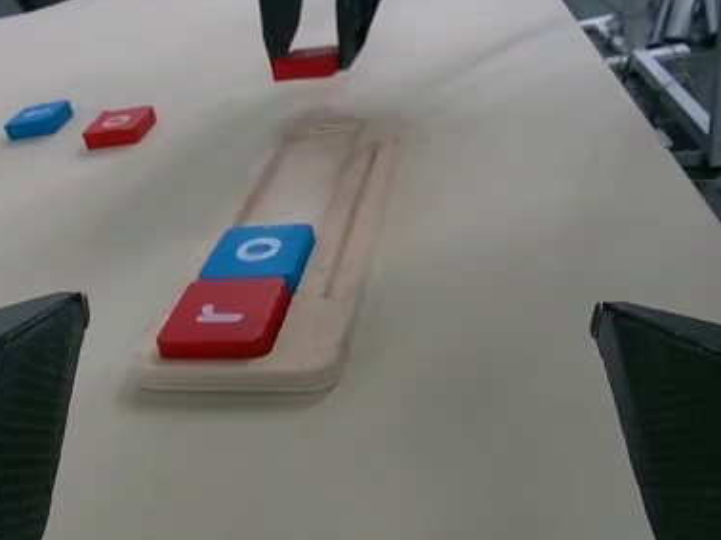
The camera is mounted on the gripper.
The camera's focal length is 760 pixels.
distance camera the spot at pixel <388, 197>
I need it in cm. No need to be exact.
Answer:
27 centimetres
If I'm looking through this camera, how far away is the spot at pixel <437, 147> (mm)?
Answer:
298 millimetres
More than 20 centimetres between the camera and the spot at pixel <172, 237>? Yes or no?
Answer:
yes
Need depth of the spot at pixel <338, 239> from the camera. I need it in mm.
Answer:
240 millimetres
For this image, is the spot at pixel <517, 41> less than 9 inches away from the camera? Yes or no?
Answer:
no
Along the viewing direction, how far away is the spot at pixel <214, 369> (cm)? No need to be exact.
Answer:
19 centimetres
